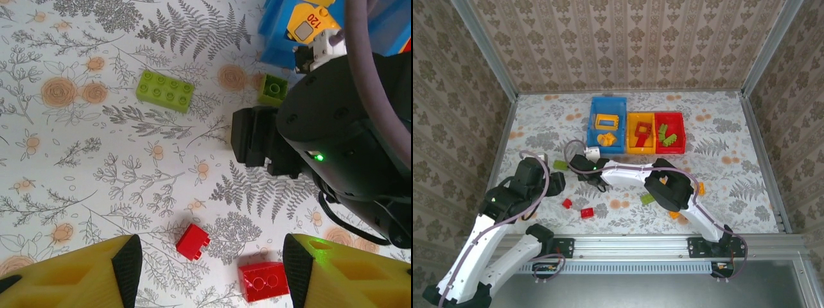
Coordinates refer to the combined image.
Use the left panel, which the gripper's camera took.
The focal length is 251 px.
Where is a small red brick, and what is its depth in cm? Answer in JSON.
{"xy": [192, 241], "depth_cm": 25.4}
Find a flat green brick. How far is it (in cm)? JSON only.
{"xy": [164, 90], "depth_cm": 29.7}
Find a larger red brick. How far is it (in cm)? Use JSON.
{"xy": [263, 281], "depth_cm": 26.5}
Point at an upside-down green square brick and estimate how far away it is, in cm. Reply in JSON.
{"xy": [273, 89], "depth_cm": 32.5}
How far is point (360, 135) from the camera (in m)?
0.109
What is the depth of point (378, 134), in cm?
10.7
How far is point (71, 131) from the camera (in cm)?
28.9
